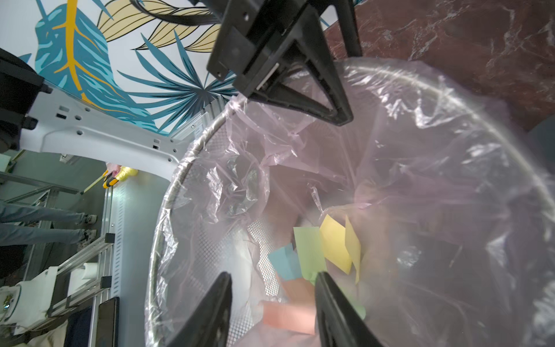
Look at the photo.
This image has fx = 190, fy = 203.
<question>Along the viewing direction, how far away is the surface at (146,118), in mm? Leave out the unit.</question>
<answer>614</answer>
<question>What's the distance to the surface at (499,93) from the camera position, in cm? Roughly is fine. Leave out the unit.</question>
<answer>32</answer>
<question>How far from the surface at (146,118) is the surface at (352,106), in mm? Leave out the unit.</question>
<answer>679</answer>
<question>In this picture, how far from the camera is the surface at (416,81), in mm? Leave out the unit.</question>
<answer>110</answer>
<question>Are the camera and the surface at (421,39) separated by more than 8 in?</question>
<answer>Yes</answer>
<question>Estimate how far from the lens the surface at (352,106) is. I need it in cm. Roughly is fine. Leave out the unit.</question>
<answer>15</answer>
